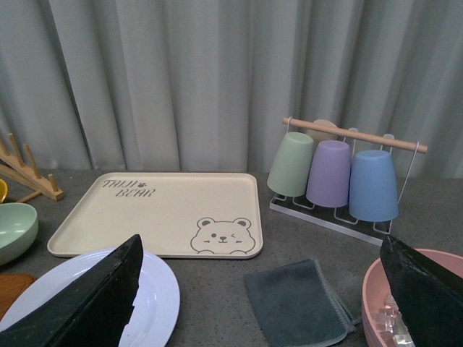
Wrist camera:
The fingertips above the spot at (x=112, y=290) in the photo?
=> Yes
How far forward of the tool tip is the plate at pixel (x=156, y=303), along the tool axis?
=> About 17.5 centimeters
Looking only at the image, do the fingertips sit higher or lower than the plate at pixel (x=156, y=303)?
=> Higher
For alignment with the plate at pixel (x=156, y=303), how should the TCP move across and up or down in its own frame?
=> Left: 11.1 centimeters; down: 27.4 centimeters
